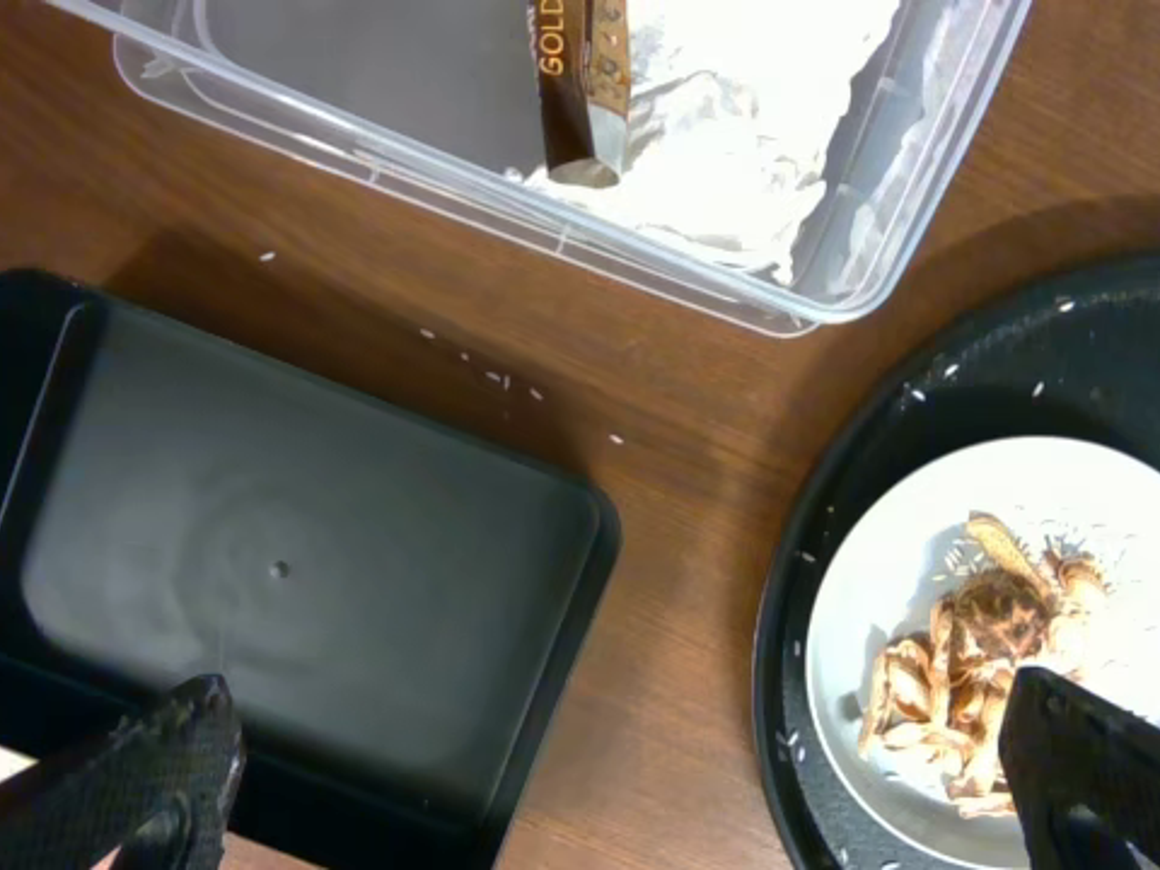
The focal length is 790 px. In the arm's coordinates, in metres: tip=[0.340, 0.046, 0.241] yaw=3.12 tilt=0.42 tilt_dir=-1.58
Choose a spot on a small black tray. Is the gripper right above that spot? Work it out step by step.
Small black tray: at (187, 515)
Spot straight below the gripper: (629, 493)
Gap right in the picture ≈ -0.197 m
Gap up in the picture ≈ -0.012 m
Picture right, in the arm's axes = (cos(yaw), sin(yaw)) = (cos(3.12), sin(3.12)) = (-1.000, 0.022)
Picture up, in the arm's axes = (-sin(yaw), cos(yaw)) = (-0.022, -1.000)
Move = gap right × picture right + gap up × picture up = -0.197 × (-1.000, 0.022) + (-0.012) × (-0.022, -1.000) = (0.197, 0.008) m
Goal = tip + move = (0.340, 0.046) + (0.197, 0.008) = (0.537, 0.054) m
Length of the move = √(0.197² + 0.008²) = 0.197 m
Lined up (within 0.02 m)? 0.197 ≥ 0.02, so no
